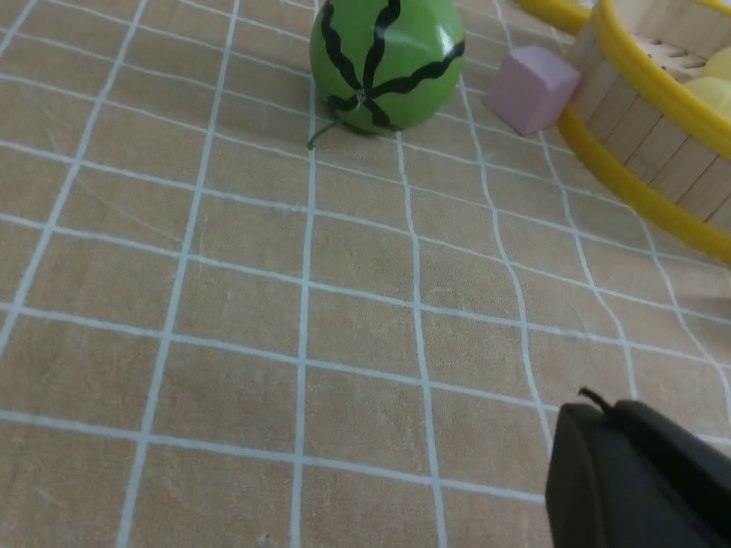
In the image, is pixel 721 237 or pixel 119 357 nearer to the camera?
pixel 119 357

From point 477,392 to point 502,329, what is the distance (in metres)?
0.04

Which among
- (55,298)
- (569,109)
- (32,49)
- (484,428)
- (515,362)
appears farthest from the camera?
(569,109)

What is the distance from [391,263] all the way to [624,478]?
200 millimetres

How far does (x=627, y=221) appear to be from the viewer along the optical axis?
0.39 m

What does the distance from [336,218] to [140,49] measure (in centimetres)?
13.5

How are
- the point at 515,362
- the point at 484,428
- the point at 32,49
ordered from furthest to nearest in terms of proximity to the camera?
the point at 32,49 > the point at 515,362 > the point at 484,428

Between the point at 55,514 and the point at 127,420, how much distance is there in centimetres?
3.3

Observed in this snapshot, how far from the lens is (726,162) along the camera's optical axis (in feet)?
1.20

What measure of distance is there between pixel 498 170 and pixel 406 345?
15.1 centimetres

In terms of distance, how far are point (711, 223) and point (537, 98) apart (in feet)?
0.38

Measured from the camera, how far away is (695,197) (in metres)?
0.38

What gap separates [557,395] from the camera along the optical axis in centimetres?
27.6

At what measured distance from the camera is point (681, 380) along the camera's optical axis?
30.6cm

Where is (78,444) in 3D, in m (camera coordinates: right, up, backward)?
(-0.081, -0.048, -0.191)

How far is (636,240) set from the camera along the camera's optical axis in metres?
0.38

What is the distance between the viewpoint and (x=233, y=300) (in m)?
0.25

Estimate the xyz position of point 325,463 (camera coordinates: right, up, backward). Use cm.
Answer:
(-1.3, -6.0, -21.6)

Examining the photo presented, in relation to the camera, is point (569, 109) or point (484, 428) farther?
point (569, 109)

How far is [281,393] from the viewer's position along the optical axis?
0.23m

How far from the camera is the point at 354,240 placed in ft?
0.96

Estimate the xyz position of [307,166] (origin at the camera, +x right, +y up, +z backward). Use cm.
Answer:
(-2.7, 5.0, -31.6)
